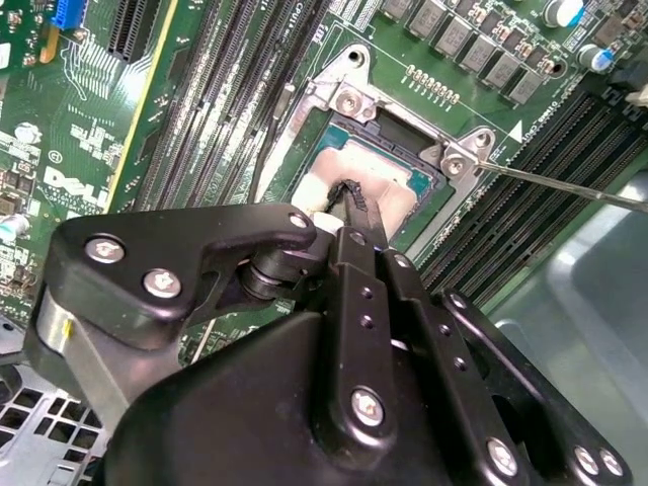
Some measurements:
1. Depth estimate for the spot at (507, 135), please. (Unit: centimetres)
Approx. 14.9 centimetres.
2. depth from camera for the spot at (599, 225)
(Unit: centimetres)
Approx. 16.7 centimetres.
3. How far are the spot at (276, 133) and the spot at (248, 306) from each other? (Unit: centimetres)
Approx. 6.9 centimetres.
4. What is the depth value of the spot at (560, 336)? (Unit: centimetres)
Approx. 16.1 centimetres.
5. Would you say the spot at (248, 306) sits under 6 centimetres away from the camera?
Nope.
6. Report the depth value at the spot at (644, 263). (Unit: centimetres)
Approx. 14.5 centimetres.
